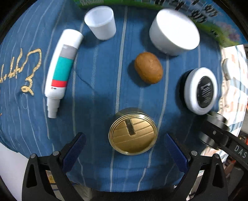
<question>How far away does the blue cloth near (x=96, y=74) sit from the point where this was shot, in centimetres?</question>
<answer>Somewhere near 15 cm.</answer>
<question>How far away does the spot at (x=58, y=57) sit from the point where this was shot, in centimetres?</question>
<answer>Somewhere near 11 cm.</answer>
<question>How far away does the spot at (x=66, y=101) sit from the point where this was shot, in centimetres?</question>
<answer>Somewhere near 16 cm.</answer>
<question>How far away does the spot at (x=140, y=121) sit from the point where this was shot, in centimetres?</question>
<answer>Somewhere near 14 cm.</answer>
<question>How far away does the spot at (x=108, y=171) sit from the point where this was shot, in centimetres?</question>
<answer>Somewhere near 20 cm.</answer>
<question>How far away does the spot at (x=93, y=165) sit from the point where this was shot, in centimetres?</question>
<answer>Somewhere near 20 cm.</answer>
